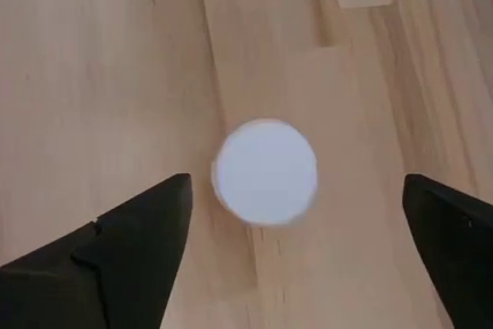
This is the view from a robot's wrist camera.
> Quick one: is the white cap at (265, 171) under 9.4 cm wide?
Yes
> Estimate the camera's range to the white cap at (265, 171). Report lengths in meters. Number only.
0.161
